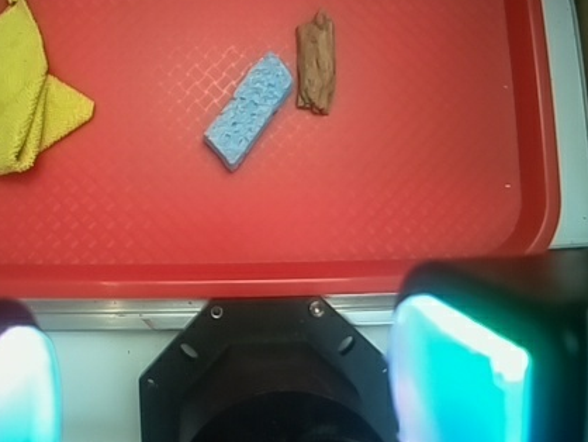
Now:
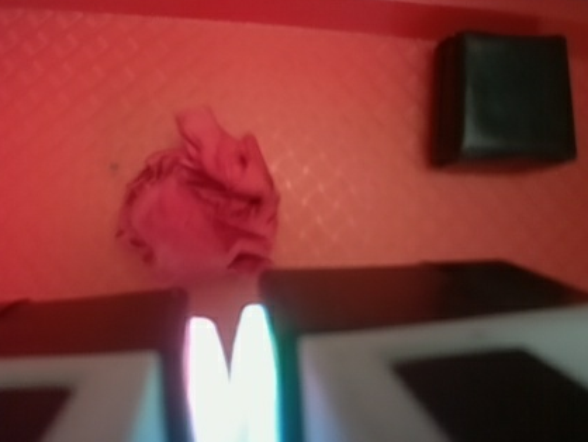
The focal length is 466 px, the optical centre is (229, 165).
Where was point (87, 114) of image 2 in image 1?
out of view
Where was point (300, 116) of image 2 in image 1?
out of view
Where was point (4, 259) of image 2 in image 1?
[80, 0]
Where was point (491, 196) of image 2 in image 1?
out of view
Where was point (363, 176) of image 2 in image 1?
out of view
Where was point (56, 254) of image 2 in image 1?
out of view
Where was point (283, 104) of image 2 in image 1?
out of view
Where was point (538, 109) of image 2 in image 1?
out of view
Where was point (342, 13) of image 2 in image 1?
out of view
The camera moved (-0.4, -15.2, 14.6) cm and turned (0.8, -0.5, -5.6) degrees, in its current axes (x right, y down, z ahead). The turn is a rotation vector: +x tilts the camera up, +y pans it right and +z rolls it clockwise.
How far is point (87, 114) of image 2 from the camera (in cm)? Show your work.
Match in image 1: out of view, so can't triangulate
Estimated depth ≈ 17.5 cm
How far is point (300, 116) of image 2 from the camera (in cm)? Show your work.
Match in image 1: out of view, so can't triangulate
Estimated depth ≈ 17.7 cm
